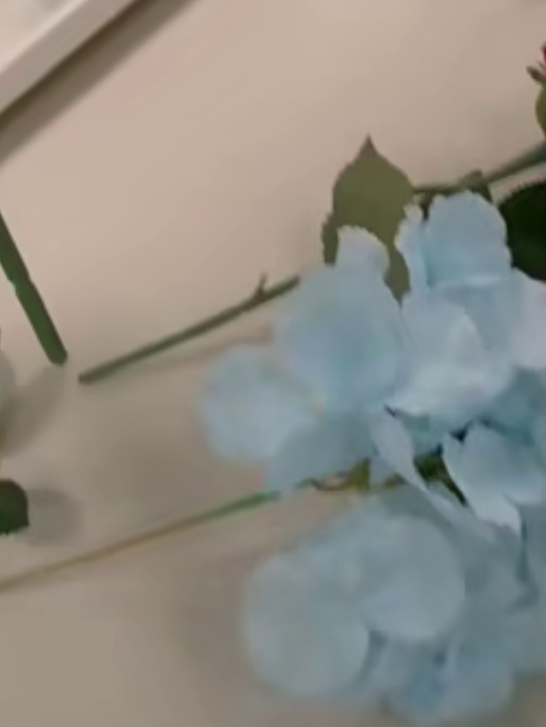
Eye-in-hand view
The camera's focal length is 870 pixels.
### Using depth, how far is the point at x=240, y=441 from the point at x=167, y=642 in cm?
Around 14.6 centimetres.

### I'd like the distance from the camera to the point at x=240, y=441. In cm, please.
Around 23.5 centimetres.

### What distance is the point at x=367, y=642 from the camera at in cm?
Around 24.6 centimetres.

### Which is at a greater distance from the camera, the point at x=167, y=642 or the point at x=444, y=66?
The point at x=444, y=66.

